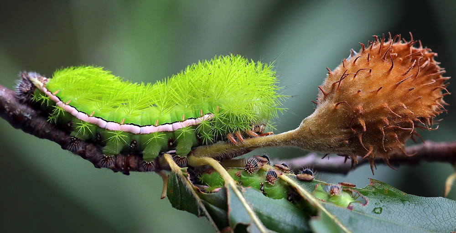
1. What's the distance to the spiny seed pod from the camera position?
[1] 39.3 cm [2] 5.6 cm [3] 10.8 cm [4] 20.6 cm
2
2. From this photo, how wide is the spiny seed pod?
1.8 cm
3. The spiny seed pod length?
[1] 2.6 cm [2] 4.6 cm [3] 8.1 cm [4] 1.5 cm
1
